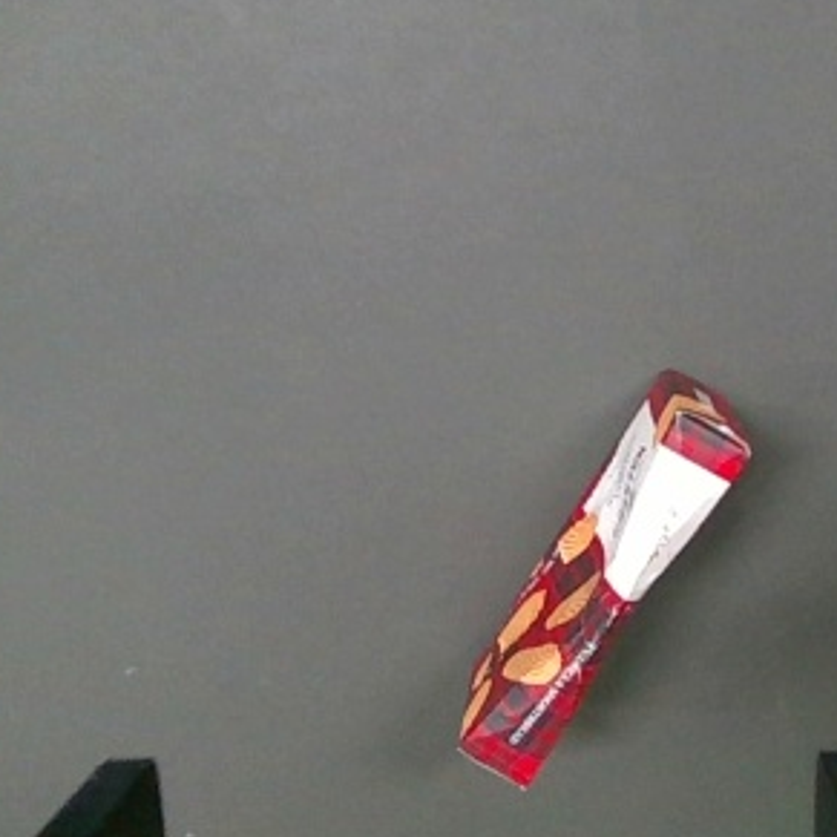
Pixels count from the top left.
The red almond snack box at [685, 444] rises 4.4in from the tabletop.
